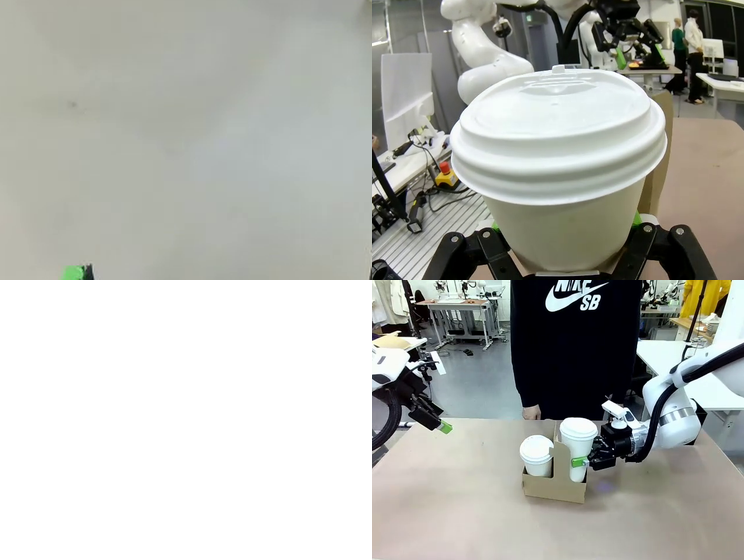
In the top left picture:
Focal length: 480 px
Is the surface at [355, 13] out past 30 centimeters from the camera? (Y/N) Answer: Y
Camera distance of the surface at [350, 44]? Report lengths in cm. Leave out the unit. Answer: 36.6
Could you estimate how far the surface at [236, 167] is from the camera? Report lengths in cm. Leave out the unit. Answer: 36.9
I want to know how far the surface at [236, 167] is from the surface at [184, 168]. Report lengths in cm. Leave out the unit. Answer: 4.2
